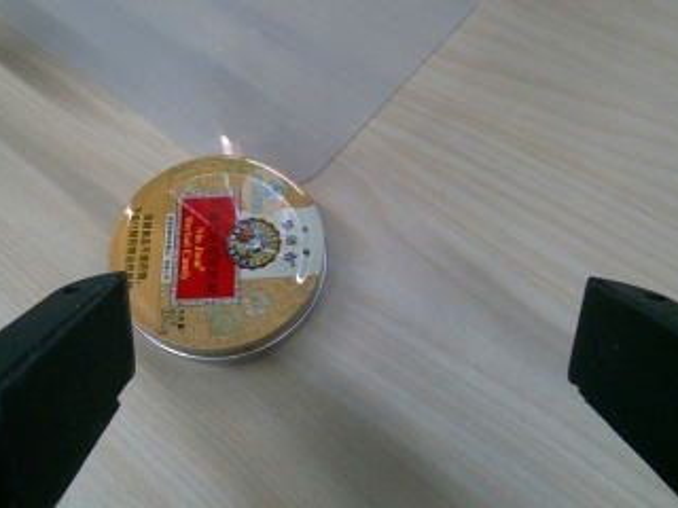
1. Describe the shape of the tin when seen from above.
Round and flat
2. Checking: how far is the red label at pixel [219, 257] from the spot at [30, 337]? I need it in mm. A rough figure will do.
Around 86mm.
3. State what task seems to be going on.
Probably reaching to pick up the tin
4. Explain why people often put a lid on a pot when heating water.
A lid traps heat and steam, so the water boils faster and uses less energy.
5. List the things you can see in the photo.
A gold candy tin, a translucent sheet and two black gripper fingers are seen over a light wood-grain surface.
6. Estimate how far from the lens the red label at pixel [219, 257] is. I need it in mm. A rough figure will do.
Looks like 145mm.
